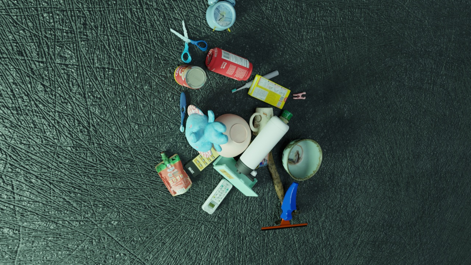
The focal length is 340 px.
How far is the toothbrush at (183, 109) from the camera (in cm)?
109.6
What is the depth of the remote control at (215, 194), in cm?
121.5
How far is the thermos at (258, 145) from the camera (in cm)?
114.5
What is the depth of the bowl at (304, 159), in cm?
128.3
